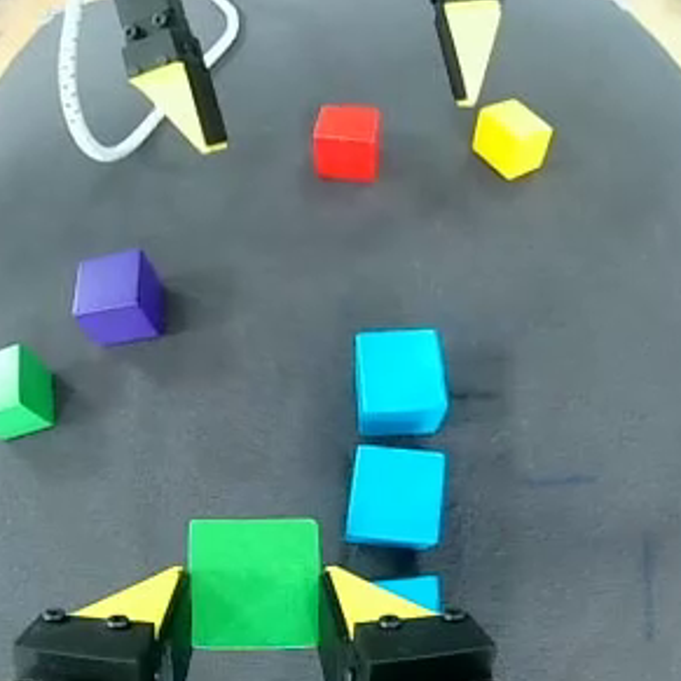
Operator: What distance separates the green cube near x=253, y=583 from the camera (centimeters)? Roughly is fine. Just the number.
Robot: 10
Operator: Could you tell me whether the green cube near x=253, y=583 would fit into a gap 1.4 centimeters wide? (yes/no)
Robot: no
